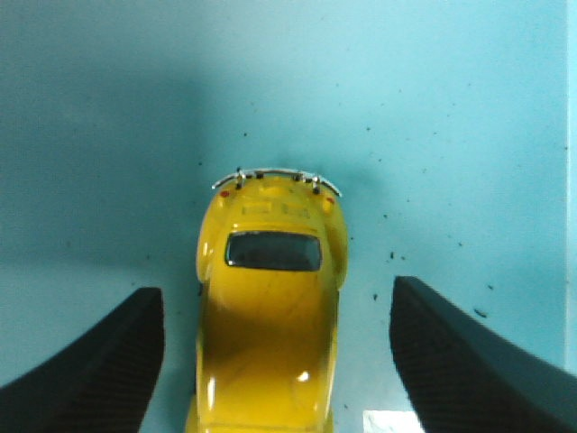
<question>What's the depth to the point at x=305, y=153 (cm)? Format: JSON</question>
<answer>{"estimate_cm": 16.0}</answer>
<question>Point to the yellow beetle. Format: JSON</question>
<answer>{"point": [269, 317]}</answer>
